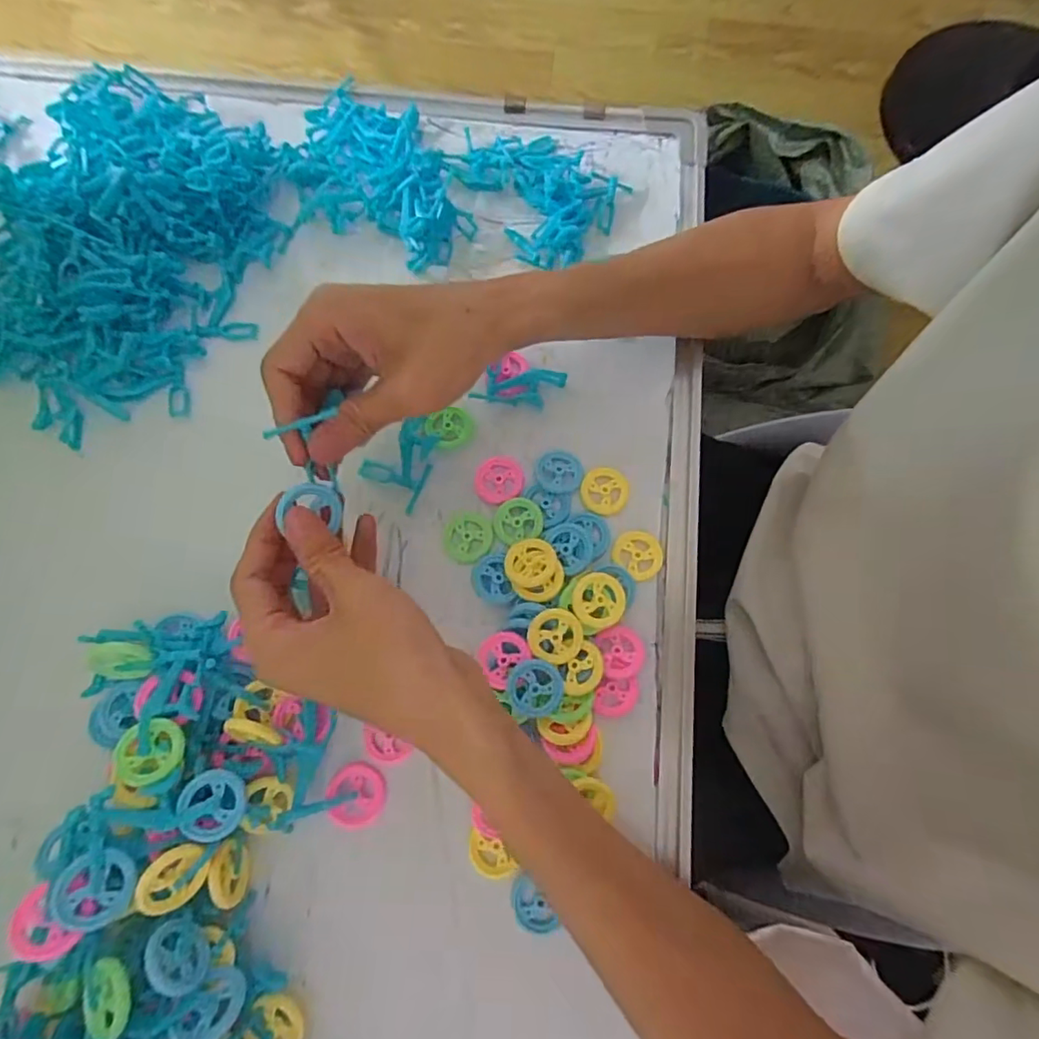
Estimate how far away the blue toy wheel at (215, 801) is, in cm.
26.0
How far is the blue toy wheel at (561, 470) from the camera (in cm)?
34.0
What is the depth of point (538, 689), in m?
0.290
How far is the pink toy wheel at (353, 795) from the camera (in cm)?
29.2
